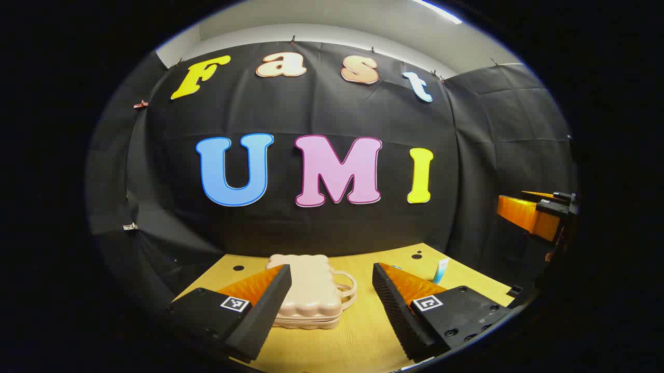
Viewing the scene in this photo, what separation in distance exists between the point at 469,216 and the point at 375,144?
2.382ft

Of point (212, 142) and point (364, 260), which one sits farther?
point (364, 260)

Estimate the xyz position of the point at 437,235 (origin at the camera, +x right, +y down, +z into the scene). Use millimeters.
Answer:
(604, 296, 764)

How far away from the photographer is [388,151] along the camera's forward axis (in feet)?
2.232

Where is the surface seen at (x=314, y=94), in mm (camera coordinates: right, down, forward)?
(-73, -481, 617)

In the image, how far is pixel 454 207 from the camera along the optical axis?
0.755 m

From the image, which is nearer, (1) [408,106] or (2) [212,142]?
(2) [212,142]

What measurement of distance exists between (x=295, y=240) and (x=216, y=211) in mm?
381

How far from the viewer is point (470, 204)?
2.300 ft

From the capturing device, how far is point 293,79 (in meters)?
0.601

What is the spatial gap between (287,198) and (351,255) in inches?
17.24

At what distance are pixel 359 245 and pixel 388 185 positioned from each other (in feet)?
1.106

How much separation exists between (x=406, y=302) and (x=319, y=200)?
1.906 ft

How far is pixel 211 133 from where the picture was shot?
543mm

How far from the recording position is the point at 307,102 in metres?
0.614

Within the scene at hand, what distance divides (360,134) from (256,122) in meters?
0.442

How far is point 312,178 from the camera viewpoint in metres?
0.633

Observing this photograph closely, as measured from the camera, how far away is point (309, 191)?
635 mm

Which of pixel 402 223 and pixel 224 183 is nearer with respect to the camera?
pixel 224 183

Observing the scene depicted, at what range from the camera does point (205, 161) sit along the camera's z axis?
534 millimetres

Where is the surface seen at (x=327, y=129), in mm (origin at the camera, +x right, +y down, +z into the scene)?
(-14, -280, 632)
